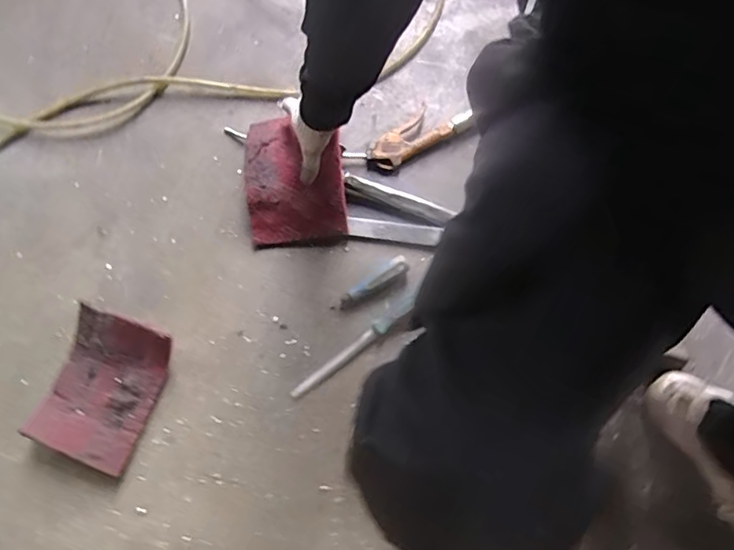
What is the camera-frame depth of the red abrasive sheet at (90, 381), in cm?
77.1
